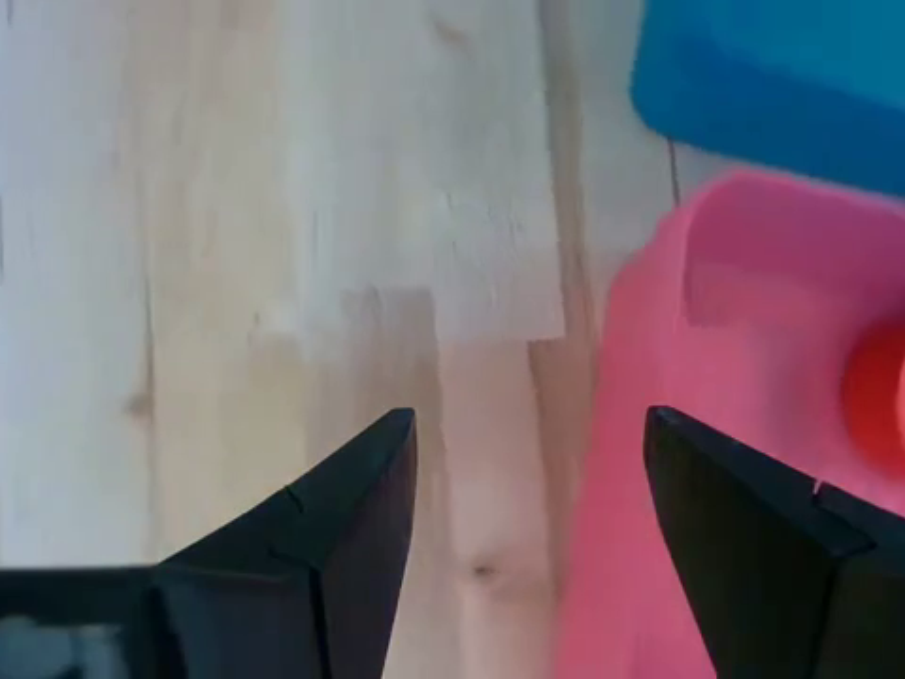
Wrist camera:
L/R of the pink bin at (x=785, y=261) w.r.t. gripper = Right.
remaining stroke from the jaw tips to the pink bin = 0.106 m.
